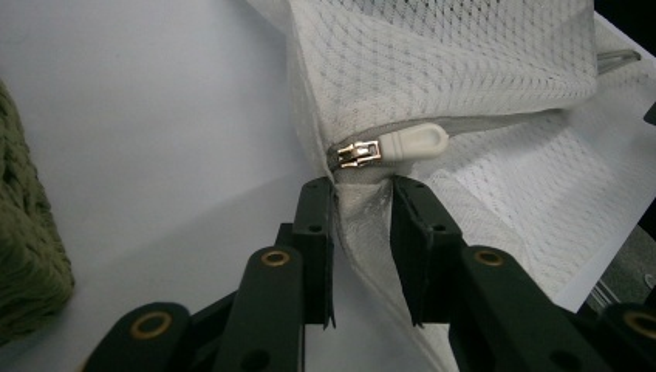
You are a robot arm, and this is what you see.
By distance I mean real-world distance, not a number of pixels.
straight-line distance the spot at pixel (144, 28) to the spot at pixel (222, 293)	11.9 cm
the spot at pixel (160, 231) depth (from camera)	10.3 cm
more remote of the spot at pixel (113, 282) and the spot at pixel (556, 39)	The spot at pixel (556, 39)
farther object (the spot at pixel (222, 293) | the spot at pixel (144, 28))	The spot at pixel (144, 28)
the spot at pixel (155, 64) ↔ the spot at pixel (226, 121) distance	3.9 cm
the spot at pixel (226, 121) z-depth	13.3 cm
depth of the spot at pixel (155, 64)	13.6 cm
